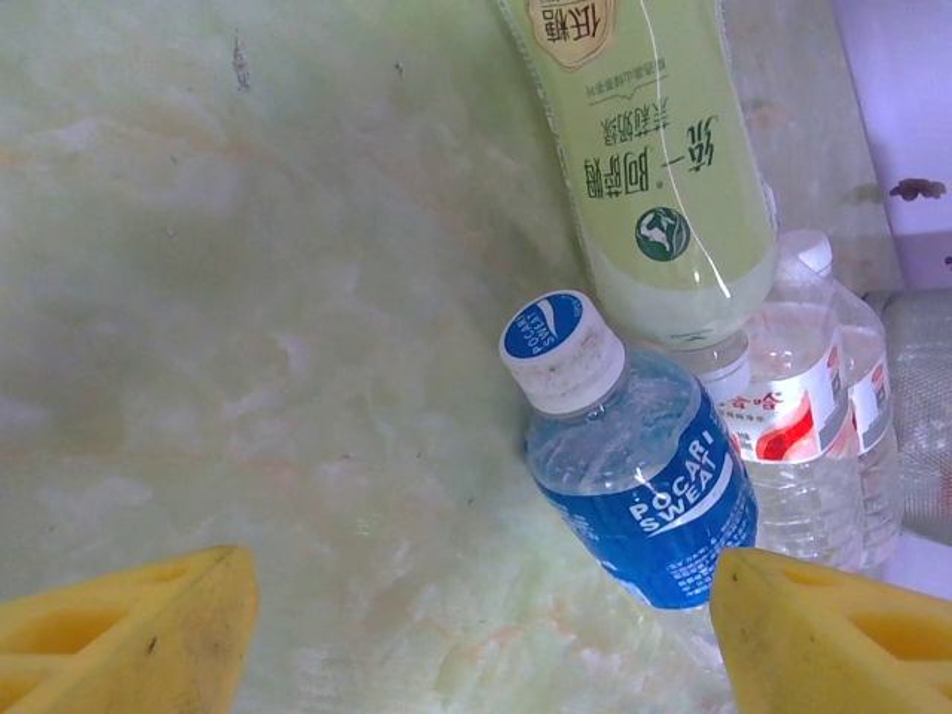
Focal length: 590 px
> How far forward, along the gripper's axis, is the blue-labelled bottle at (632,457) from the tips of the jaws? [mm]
62 millimetres.
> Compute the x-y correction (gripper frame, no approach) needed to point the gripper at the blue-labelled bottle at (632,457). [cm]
Right: 4.2 centimetres; down: 3.2 centimetres.
